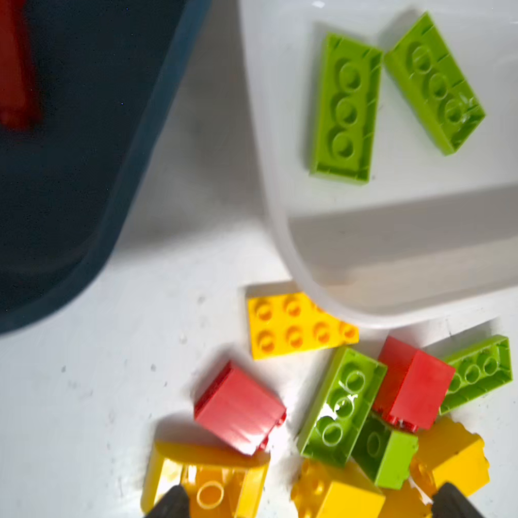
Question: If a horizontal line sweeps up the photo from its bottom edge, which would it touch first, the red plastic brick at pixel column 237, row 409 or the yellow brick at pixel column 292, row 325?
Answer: the red plastic brick

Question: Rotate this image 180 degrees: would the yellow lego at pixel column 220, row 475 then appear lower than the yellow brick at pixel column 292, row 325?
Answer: no

